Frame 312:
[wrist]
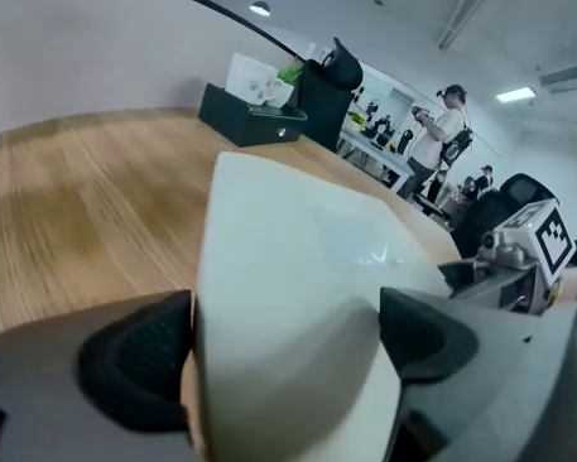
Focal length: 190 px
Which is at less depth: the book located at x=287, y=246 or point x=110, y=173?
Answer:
The closer one is the book located at x=287, y=246.
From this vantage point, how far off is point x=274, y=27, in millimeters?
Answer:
Approximately 3395 mm.
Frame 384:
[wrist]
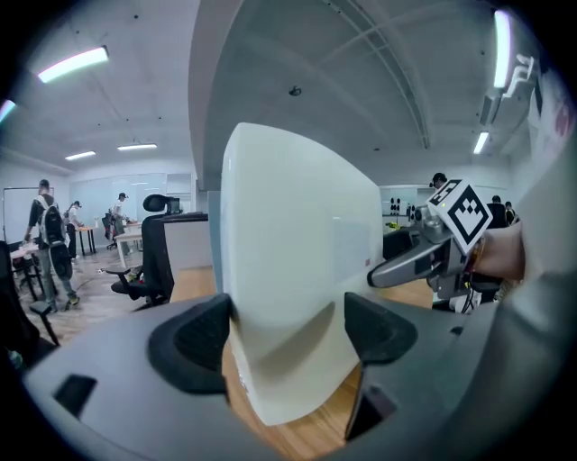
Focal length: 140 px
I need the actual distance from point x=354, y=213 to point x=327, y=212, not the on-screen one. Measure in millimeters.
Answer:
Approximately 36 mm.
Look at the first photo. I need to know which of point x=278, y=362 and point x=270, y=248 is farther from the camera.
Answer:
Point x=270, y=248, it's more distant.
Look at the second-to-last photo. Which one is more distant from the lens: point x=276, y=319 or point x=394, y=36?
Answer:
My answer is point x=394, y=36.
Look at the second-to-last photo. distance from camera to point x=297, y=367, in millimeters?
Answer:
The camera is 79 mm from point x=297, y=367.
